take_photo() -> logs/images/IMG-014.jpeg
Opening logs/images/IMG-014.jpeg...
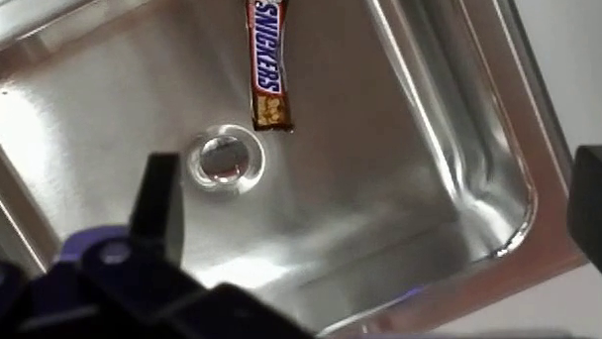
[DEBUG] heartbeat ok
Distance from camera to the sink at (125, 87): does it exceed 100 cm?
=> Nope
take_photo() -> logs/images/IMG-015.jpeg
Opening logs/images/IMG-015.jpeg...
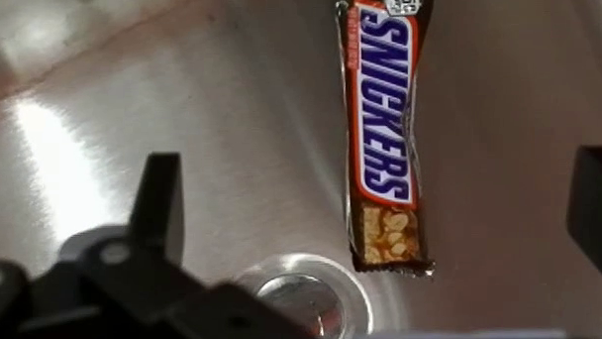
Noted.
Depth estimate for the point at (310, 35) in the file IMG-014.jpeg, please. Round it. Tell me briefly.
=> Depth: 58 cm.
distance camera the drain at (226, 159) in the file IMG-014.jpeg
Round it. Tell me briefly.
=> 62 cm.
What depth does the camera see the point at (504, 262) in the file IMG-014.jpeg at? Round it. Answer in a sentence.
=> The point at (504, 262) in the file IMG-014.jpeg sits about 60 cm away.
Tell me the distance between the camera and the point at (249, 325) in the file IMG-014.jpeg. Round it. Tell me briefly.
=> Looks like 9 cm.
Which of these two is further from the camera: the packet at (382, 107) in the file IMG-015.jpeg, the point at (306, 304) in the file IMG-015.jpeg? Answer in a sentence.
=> My answer is the point at (306, 304) in the file IMG-015.jpeg.
